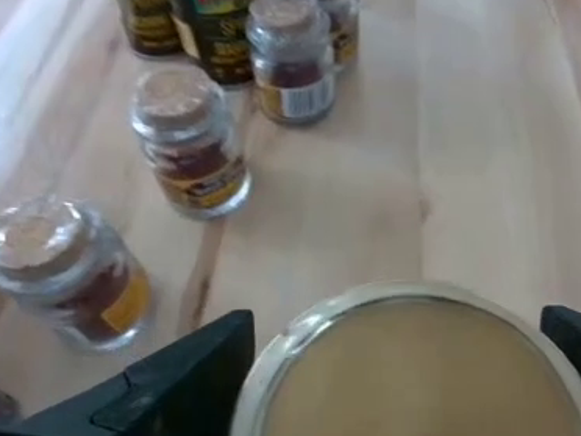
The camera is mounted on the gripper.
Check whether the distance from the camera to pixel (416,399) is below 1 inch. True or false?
false
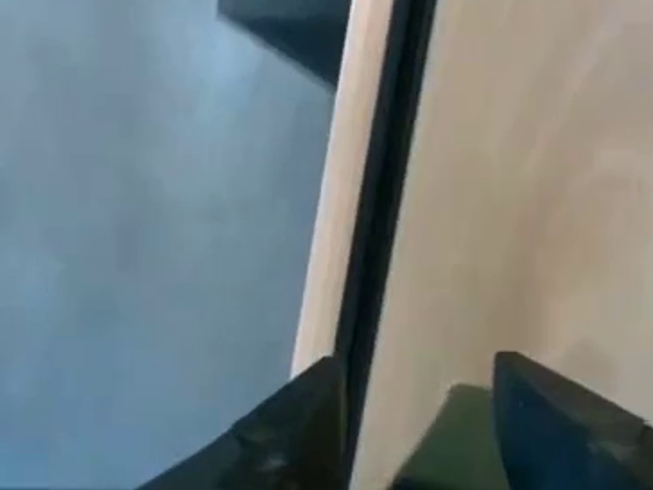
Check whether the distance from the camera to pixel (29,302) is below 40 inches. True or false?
false
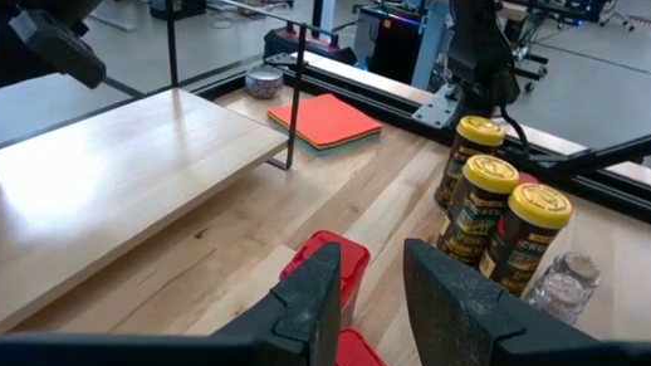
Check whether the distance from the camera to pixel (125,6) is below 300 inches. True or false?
true
